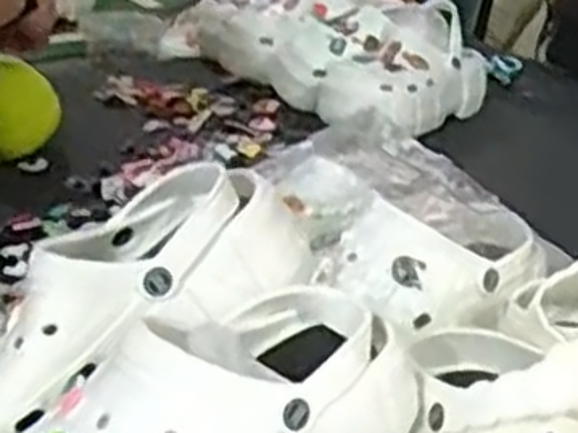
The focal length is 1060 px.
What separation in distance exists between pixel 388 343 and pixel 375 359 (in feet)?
0.046

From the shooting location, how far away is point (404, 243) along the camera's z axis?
2.268ft

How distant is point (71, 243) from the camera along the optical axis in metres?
0.638

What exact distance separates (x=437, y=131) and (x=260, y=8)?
334mm

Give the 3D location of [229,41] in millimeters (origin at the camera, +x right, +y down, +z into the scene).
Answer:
(-73, -223, 1397)

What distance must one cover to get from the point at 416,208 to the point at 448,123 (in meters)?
0.508

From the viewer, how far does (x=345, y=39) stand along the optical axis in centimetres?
126.9

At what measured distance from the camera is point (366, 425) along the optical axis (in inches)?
21.91

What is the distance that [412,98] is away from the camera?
1194mm

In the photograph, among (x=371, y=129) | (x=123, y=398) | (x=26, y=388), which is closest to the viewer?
(x=123, y=398)

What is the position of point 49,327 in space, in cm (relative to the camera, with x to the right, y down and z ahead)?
(-12.4, 5.9, 57.2)

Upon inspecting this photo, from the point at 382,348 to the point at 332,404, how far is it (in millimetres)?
44

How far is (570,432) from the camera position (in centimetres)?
51.9

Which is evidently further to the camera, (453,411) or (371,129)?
(371,129)

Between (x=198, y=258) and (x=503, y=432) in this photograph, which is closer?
(x=503, y=432)

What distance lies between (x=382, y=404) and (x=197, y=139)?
655 mm

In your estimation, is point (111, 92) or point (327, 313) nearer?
point (327, 313)

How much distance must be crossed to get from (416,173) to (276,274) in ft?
0.676

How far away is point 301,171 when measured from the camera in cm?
77.3

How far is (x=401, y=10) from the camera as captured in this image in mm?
1282

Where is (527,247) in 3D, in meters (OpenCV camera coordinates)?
(0.168, 0.021, 0.733)

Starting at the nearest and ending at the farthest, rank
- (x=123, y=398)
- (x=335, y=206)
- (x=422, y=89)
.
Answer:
(x=123, y=398) < (x=335, y=206) < (x=422, y=89)

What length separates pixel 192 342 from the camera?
53.0 cm
